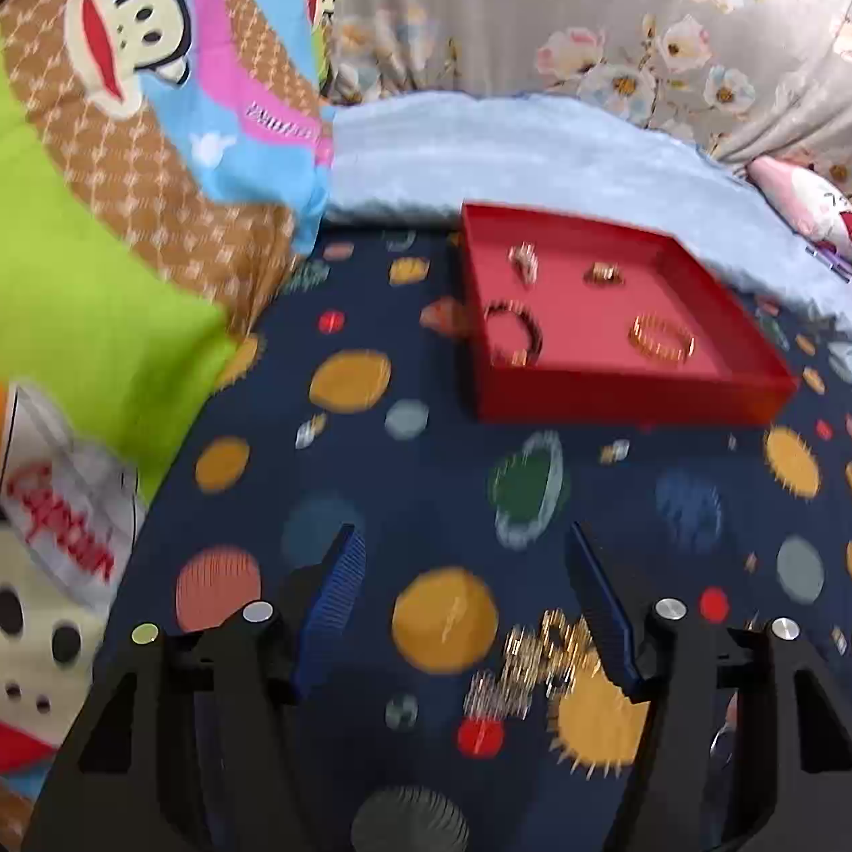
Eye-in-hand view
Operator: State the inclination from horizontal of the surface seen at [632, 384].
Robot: 89°
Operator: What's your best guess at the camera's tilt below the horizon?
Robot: 50°
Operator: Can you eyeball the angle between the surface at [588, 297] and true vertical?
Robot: 89°
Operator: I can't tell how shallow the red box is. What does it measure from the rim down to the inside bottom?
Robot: 4.8 centimetres
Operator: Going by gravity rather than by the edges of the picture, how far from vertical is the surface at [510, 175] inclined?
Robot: 86°
